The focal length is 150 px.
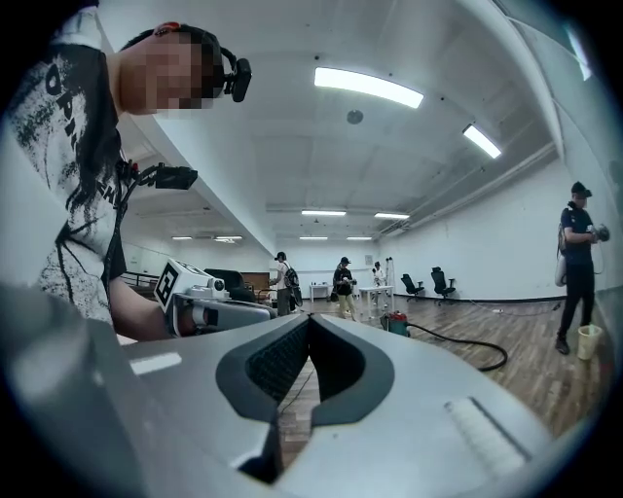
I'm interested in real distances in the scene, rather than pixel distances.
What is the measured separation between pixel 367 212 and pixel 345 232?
1.60 metres

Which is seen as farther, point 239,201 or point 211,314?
point 239,201

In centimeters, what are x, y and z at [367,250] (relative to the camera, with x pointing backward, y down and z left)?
(-660.5, 20.7, -261.5)

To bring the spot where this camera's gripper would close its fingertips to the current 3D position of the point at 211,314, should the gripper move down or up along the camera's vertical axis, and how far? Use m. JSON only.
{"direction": "down", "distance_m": 0.025}

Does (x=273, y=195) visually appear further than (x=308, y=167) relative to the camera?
Yes

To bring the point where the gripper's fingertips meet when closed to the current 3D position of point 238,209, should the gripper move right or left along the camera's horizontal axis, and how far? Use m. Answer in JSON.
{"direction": "left", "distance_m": 1.331}

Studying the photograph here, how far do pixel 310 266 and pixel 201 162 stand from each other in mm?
5523

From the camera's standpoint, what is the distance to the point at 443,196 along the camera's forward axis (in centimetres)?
344.2

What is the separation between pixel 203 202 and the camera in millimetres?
3858

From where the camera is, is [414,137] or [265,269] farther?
[265,269]

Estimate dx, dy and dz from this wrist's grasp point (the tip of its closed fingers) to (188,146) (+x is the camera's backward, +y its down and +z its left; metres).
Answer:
(-0.988, -1.081, 1.254)

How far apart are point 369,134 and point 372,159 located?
680 mm

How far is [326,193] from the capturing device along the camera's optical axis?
433.3cm

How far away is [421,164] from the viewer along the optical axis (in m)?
2.99

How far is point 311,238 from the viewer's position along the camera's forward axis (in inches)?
259.54

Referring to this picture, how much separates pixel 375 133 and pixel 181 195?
5221mm

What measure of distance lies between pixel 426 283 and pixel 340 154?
499.7 cm

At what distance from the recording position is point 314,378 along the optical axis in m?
1.33

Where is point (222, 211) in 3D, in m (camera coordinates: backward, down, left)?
(-2.156, -0.555, 1.421)

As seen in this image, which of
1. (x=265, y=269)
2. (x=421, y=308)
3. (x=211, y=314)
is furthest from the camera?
(x=265, y=269)

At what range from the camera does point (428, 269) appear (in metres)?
4.33

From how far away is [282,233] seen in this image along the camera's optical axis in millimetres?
6375

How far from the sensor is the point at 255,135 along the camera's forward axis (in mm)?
2422

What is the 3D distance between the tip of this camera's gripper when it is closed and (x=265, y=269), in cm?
624.6

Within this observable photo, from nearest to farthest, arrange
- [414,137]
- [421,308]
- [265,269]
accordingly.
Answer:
[414,137] < [421,308] < [265,269]

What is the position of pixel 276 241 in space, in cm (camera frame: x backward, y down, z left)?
(-655.8, -19.3, 151.9)

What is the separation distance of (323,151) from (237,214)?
223.7 cm
